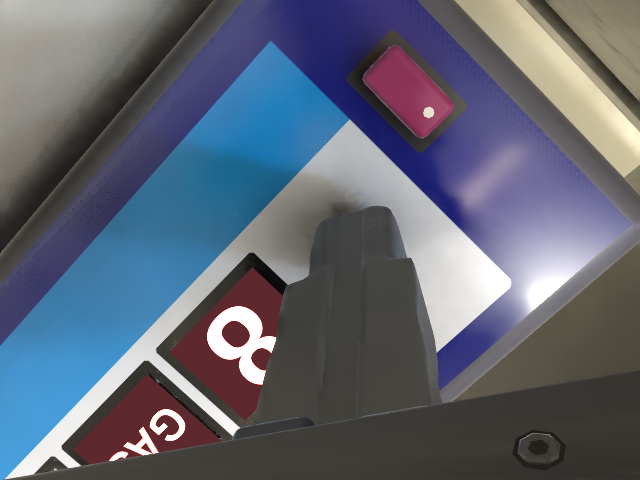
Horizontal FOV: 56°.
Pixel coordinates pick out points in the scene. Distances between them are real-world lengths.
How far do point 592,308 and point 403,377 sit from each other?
1.118 feet

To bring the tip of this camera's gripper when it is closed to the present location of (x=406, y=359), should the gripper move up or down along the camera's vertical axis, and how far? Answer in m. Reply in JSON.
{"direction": "down", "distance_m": 0.018}

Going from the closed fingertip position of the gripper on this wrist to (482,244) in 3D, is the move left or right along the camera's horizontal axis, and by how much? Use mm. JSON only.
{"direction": "right", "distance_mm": 32}

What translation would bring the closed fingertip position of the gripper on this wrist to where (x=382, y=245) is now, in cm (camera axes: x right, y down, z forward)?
(0.3, 0.0, -2.5)

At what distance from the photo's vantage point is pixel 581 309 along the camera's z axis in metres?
0.398

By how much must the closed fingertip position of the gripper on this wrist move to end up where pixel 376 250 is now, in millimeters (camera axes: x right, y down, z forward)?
(1, 1, -27)

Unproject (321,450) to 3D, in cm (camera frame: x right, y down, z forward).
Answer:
(0.0, 2.3, 6.6)

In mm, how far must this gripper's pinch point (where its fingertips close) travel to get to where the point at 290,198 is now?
23

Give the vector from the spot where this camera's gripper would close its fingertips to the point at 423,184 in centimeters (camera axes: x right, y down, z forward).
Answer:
(1.6, -1.6, 0.2)

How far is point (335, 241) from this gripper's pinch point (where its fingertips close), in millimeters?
19

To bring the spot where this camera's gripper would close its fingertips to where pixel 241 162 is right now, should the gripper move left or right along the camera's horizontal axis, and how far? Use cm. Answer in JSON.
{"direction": "left", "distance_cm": 3.2}

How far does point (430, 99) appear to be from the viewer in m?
0.147

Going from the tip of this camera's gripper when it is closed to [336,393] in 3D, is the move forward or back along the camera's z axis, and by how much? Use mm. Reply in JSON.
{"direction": "back", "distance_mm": 62}

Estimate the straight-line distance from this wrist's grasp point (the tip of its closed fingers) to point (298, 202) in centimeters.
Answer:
2.1

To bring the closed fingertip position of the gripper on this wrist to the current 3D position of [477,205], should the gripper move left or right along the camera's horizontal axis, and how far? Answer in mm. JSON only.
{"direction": "right", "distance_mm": 30}

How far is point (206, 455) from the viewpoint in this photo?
71 millimetres

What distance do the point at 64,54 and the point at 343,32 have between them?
0.066 meters

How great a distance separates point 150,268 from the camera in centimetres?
16.9

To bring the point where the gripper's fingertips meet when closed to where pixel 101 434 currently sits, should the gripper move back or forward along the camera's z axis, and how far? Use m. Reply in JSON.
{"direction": "forward", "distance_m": 0.026}

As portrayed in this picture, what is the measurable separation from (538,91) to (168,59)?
0.317 feet
